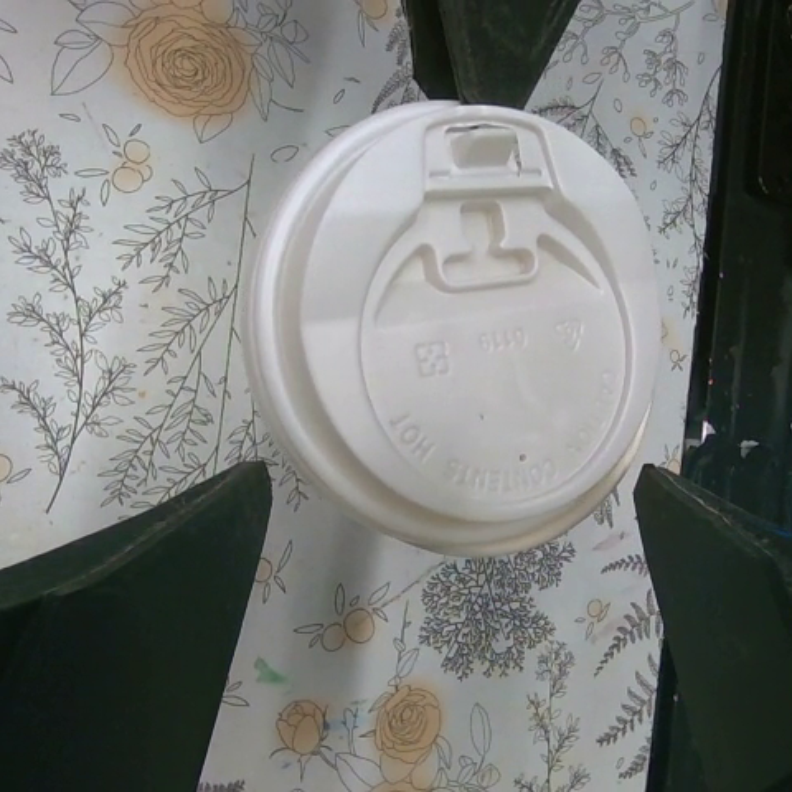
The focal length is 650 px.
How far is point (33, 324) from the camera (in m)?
0.204
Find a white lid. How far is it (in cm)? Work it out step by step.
Position in the image: (451, 339)
Endpoints: (414, 543), (490, 107)
Span in pixels = sqrt((490 - 414)**2 + (543 - 107)**2) = 443 px
Real span ~ 8.3 cm
Depth = focal length * real span / span in pixels = 650 * 8.3 / 443 = 12.2 cm
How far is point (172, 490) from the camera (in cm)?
21.6
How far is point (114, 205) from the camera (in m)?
0.215
